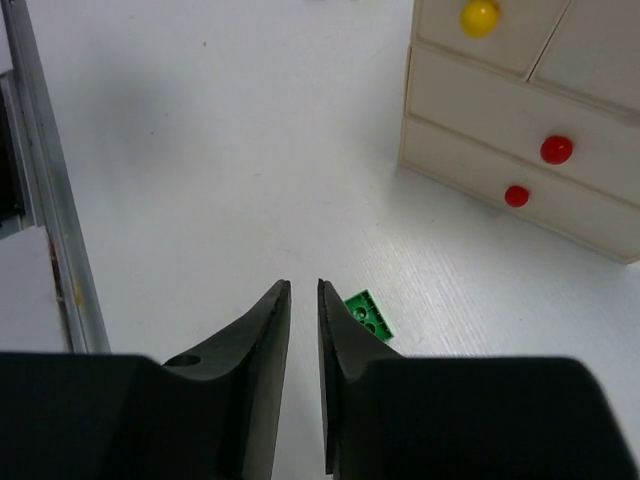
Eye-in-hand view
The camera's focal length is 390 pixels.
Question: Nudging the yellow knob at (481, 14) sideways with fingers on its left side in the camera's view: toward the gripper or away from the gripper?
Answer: away from the gripper

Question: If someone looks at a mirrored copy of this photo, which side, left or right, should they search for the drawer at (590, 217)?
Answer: left

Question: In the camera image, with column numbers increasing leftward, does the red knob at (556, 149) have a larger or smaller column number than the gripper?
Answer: smaller

